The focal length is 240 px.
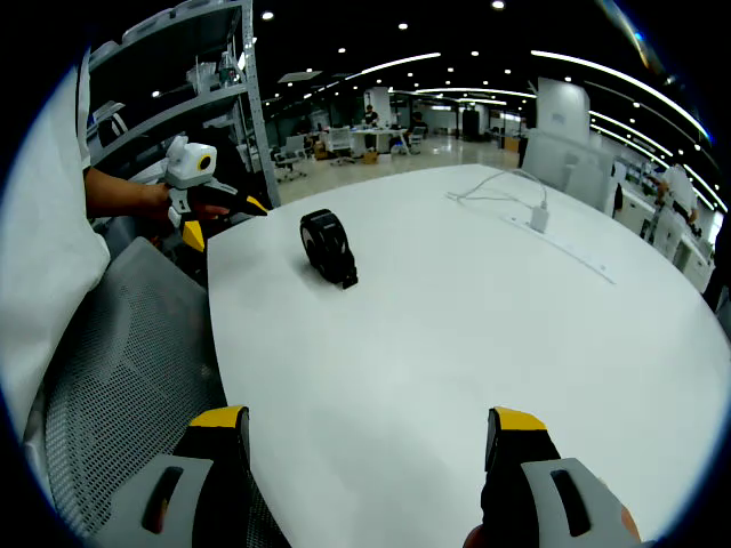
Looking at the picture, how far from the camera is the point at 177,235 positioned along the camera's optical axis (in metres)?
0.953

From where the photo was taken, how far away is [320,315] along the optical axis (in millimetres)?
267

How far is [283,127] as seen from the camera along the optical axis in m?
4.400

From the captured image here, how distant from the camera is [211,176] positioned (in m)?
0.308

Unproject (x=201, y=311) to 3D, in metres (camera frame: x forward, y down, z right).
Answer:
(0.330, 0.036, -0.274)

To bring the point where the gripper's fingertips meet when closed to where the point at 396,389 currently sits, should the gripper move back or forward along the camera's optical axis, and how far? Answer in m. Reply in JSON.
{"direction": "forward", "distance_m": 0.067}

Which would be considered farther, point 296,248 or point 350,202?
point 350,202

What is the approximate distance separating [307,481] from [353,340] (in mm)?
141

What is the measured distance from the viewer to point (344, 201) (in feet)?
1.927

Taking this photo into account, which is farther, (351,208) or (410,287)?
(351,208)

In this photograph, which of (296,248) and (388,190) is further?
(388,190)

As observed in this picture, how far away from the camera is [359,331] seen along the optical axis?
0.244 metres

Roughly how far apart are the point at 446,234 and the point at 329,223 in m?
0.192

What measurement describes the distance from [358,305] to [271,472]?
0.195 metres

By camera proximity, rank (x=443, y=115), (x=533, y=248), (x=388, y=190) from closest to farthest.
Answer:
(x=533, y=248) → (x=388, y=190) → (x=443, y=115)

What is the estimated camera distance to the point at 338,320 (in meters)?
0.259

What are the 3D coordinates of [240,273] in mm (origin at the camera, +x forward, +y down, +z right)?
(386, -28, -226)

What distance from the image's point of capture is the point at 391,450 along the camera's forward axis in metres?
0.153

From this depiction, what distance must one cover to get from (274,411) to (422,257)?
26.5 cm

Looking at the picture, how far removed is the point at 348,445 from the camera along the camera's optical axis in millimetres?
159

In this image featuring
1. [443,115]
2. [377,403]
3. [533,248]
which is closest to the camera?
[377,403]

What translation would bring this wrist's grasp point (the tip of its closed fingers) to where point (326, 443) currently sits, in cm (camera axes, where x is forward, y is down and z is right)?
(3.5, 5.9, -3.7)

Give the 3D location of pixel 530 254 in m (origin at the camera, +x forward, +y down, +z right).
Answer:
(0.318, -0.056, 0.257)

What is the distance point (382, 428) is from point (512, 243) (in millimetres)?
339

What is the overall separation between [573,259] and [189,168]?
629 mm

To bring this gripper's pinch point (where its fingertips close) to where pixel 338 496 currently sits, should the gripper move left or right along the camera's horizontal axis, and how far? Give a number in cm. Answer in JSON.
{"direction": "left", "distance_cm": 2.5}

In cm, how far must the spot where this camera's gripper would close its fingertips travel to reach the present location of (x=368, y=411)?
6.6
